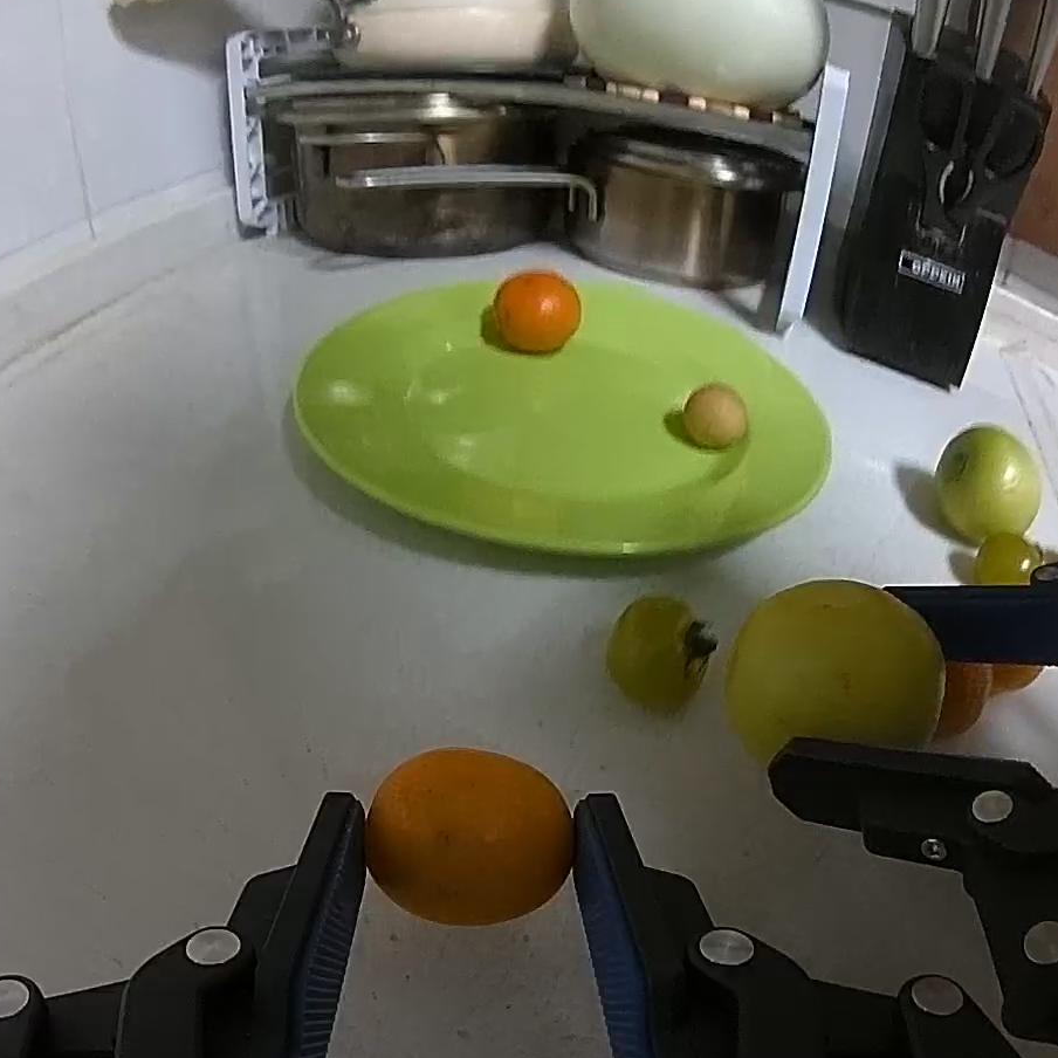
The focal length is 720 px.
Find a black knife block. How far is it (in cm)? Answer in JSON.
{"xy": [934, 222], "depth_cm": 29.7}
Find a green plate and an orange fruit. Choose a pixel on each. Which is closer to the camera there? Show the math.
Green plate: at (560, 492), depth ≈ 24.9 cm
Orange fruit: at (472, 843), depth ≈ 11.0 cm
Compare the depths: 11.0 < 24.9
Closer to the camera: orange fruit
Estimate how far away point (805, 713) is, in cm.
13.0
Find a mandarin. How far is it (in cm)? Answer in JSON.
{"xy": [536, 310], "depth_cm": 30.5}
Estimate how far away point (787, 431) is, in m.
0.27
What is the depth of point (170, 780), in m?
0.17
